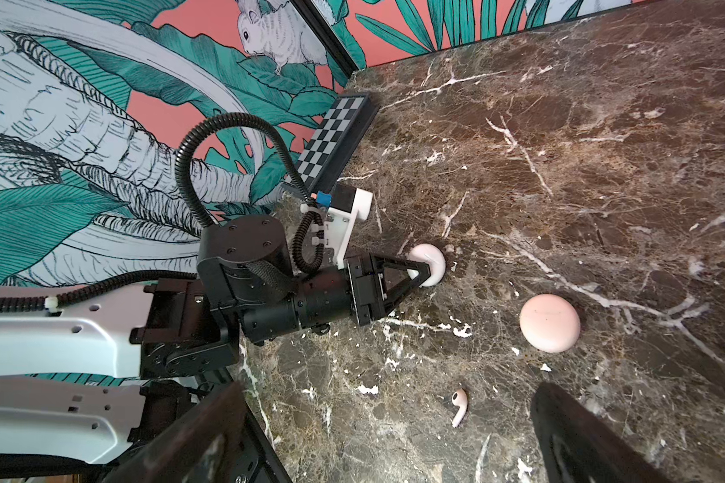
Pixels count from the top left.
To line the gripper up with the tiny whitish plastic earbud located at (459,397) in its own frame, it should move 78mm to the right and 184mm down.
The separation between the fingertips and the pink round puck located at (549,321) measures 230mm.
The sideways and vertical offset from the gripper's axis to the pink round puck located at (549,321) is 152mm to the right and 100mm down.
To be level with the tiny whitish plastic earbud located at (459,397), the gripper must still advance 131mm.
